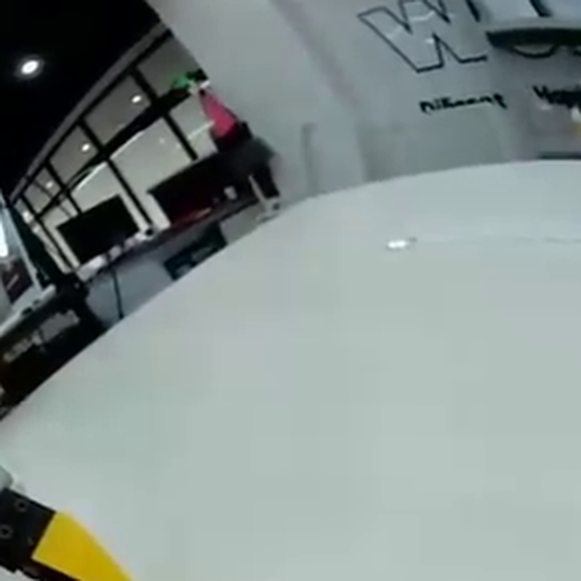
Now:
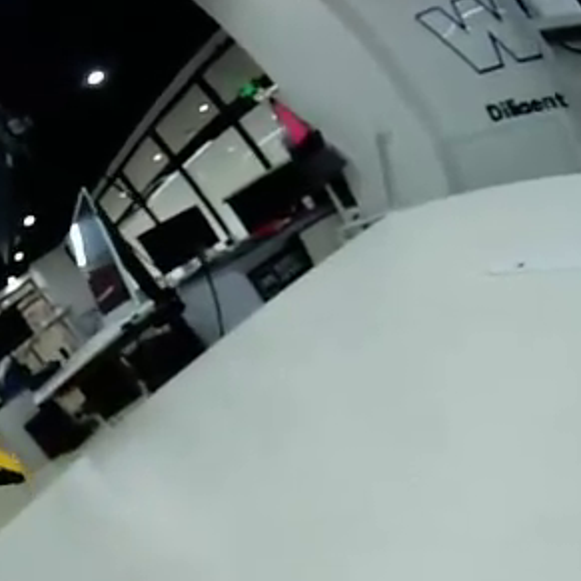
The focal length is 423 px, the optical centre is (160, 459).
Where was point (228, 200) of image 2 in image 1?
[152, 191]
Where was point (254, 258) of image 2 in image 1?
[172, 247]
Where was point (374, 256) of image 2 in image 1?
[279, 240]
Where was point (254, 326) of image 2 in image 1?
[158, 306]
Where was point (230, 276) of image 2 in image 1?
[146, 265]
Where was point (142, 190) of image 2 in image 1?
[68, 181]
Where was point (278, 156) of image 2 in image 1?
[205, 148]
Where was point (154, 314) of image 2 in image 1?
[57, 299]
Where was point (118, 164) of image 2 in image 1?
[46, 154]
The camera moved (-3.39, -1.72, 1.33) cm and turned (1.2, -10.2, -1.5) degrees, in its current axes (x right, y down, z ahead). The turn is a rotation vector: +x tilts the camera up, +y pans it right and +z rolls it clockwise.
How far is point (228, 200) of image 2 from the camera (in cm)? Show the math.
Match in image 1: (152, 191)
Lens distortion: too large to triangulate
Estimated depth ≈ 280.9 cm
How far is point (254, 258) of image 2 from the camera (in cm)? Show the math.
Match in image 1: (172, 247)
Lens distortion: too large to triangulate
Estimated depth ≈ 184.7 cm
